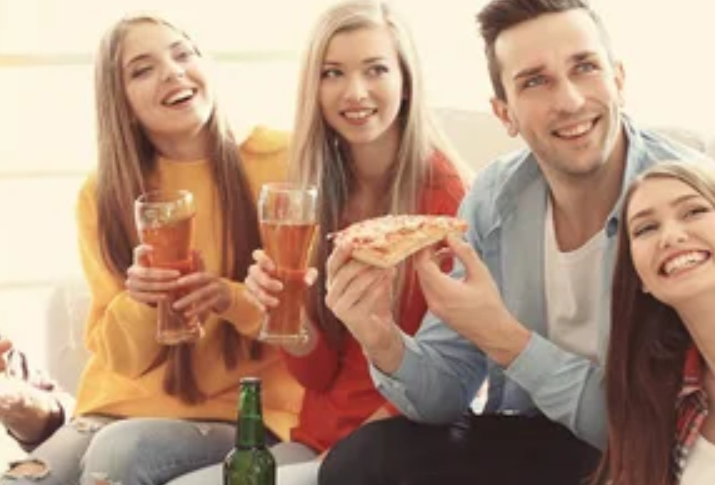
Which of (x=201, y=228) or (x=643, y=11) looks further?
(x=643, y=11)

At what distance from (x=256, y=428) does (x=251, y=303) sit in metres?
0.66

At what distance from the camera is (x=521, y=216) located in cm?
286

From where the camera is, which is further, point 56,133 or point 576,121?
point 56,133

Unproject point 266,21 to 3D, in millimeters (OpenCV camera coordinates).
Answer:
(-270, -657, 5349)

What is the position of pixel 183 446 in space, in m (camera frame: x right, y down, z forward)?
(-0.29, 0.34, 3.07)

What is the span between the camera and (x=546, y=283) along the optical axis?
2.83m

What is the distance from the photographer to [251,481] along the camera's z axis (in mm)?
2445

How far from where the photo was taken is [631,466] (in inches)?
91.0

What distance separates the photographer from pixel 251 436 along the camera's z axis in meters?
2.44

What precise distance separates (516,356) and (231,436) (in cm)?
69

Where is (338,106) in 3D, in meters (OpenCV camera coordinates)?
(-0.03, -0.23, 3.02)

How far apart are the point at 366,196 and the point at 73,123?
221cm

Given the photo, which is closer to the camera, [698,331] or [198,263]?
[698,331]

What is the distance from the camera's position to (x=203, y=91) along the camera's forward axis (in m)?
3.22

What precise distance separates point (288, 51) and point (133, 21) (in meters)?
2.14

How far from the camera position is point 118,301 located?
317cm

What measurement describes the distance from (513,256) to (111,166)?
79 centimetres

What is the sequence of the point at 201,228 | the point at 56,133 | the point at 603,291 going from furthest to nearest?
the point at 56,133, the point at 201,228, the point at 603,291

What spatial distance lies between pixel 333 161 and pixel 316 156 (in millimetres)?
38

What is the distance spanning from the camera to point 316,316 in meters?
3.02

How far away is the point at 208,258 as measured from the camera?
127 inches

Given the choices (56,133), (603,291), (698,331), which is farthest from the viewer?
(56,133)
